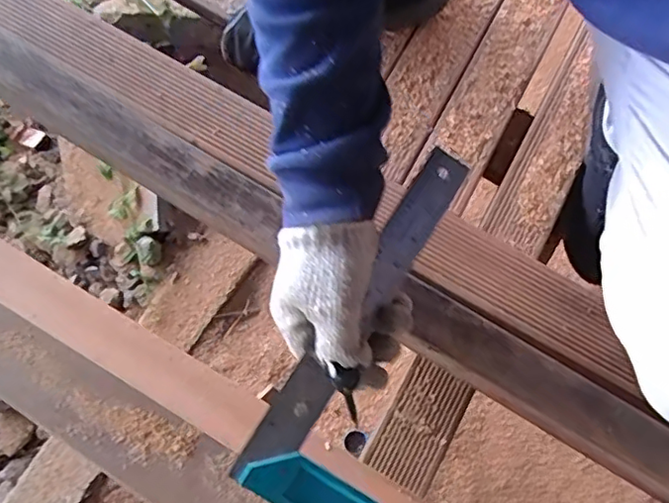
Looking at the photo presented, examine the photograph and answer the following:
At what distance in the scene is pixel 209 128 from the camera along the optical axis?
59.5cm

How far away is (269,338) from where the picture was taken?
1.53m

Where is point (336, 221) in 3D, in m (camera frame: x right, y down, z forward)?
(0.002, -0.021, 0.422)

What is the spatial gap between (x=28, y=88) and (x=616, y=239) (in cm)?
52.5

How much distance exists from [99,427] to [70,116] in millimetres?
306

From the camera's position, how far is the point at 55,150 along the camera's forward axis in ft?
5.96

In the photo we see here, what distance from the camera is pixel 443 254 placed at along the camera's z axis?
55.4 centimetres

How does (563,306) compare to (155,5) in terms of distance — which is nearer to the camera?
(563,306)

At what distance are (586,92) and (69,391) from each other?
2.109 ft

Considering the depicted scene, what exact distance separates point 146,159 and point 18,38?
19.3 cm

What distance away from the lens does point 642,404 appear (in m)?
0.50

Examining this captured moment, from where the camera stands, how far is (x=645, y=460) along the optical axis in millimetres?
485

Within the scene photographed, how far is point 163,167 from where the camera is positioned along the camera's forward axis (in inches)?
21.84

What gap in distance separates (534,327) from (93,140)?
0.44m

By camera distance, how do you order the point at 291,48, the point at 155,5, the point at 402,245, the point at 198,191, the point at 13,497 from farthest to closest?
the point at 155,5, the point at 13,497, the point at 198,191, the point at 402,245, the point at 291,48

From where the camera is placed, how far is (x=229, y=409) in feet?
1.58

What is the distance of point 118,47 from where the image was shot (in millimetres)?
616

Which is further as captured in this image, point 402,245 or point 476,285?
point 476,285

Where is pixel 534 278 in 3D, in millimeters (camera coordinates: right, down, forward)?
(190, 26, 558)

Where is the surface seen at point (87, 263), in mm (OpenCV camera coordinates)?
(-664, 34, 1614)

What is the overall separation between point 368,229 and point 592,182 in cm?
30.9

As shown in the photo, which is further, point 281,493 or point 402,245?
point 402,245

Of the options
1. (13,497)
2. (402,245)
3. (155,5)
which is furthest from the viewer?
(155,5)
